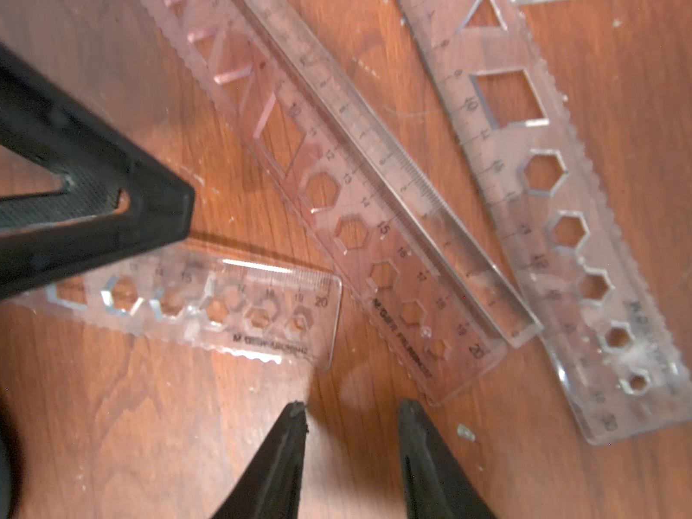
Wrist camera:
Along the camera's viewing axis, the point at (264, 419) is 10.6 cm out.
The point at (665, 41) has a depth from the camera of 8.1 cm.
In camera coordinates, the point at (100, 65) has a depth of 12.0 cm.
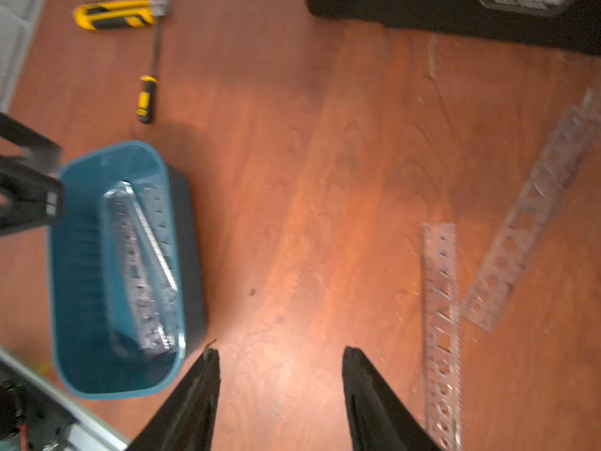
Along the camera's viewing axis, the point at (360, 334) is 27.1 cm out.
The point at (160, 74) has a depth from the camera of 34.0 cm.
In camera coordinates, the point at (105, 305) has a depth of 31.4 cm.
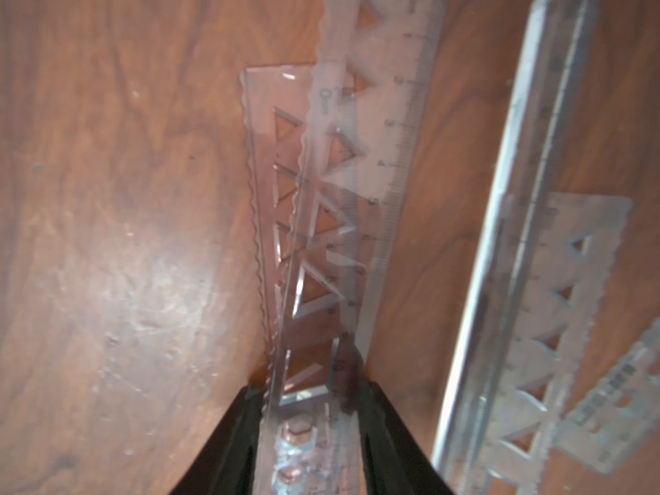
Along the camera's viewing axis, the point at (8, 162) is 7.0 cm out.
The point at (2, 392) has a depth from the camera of 8.6 cm.
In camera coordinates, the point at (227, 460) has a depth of 6.4 cm.
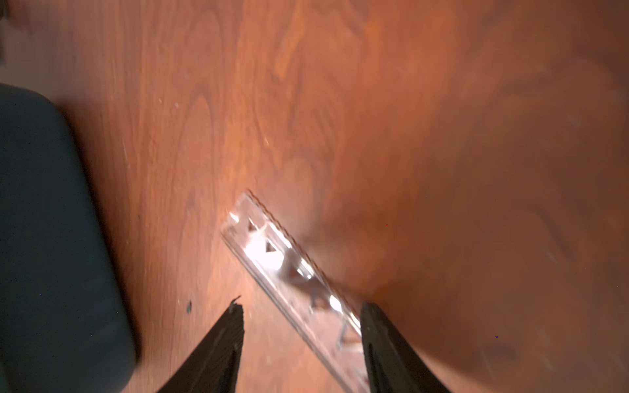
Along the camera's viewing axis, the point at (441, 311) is 8.7 cm out.
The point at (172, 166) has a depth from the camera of 12.6 cm.
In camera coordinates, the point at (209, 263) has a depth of 12.7 cm.
